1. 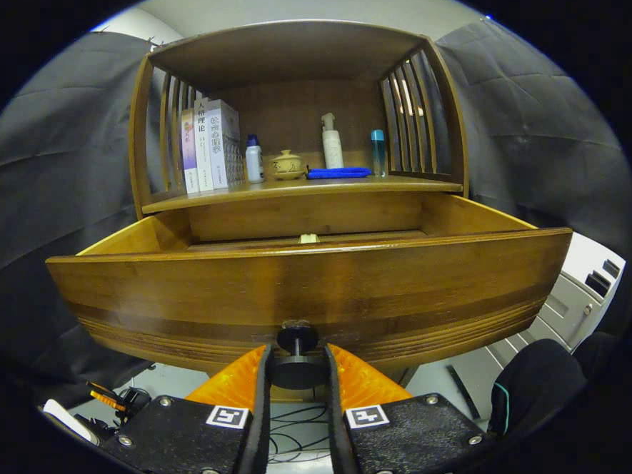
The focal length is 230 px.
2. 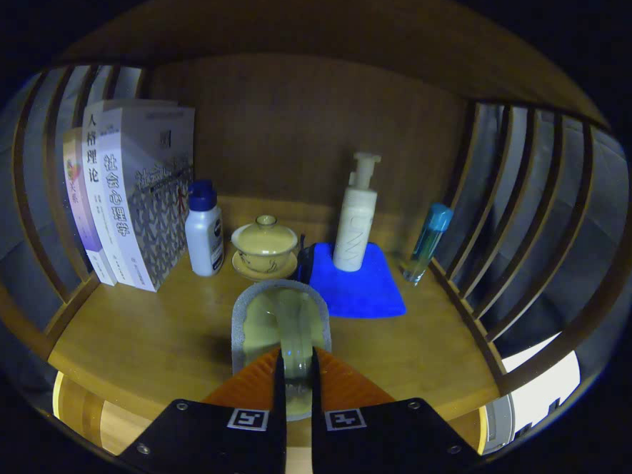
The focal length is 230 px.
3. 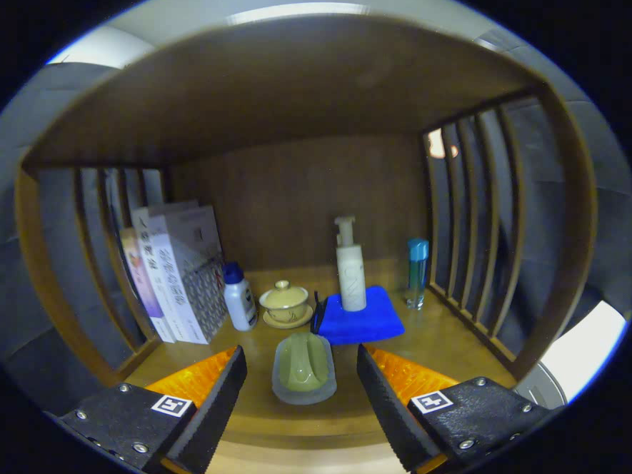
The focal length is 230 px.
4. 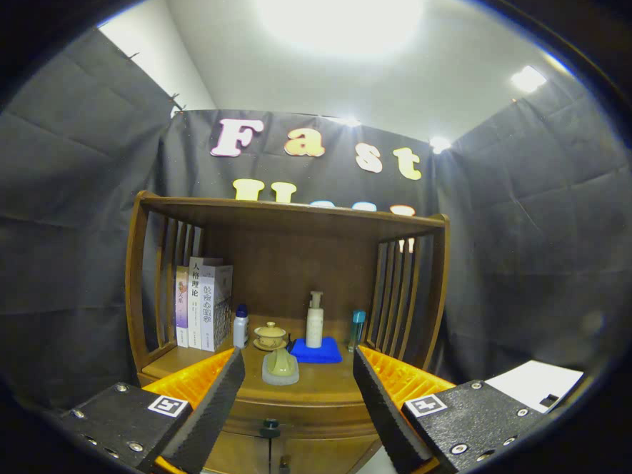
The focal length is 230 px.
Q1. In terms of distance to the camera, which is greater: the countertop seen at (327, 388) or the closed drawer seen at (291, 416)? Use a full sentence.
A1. When the countertop seen at (327, 388) and the closed drawer seen at (291, 416) are compared by camera distance, the farther is the countertop.

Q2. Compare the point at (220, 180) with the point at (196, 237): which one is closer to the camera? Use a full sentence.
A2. In the comparison between the point at (220, 180) and the point at (196, 237), the closer to the camera is the point at (196, 237).

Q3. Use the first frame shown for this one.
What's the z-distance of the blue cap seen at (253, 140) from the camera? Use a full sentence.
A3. Looking through the camera, the blue cap seen at (253, 140) is about 50.2 centimetres away.

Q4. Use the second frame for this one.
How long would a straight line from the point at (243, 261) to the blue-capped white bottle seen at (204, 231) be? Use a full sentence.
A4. A string stretched from the point at (243, 261) to the blue-capped white bottle seen at (204, 231) would measure 6.7 centimetres.

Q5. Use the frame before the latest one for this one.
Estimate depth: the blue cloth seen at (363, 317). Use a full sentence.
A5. In camera coordinates, the blue cloth seen at (363, 317) has a depth of 35.4 centimetres.

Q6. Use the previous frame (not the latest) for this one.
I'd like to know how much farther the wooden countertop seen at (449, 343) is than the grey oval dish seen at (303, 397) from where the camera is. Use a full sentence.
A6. Along the viewing axis, the wooden countertop seen at (449, 343) lies beyond the grey oval dish seen at (303, 397) by 7.1 centimetres.

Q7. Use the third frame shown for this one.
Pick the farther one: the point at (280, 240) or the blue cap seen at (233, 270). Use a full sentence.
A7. Given the point at (280, 240) and the blue cap seen at (233, 270), the farther one from the lens is the point at (280, 240).

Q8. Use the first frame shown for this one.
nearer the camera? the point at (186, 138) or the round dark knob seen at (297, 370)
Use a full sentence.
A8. In the comparison between the point at (186, 138) and the round dark knob seen at (297, 370), the closer to the camera is the round dark knob seen at (297, 370).

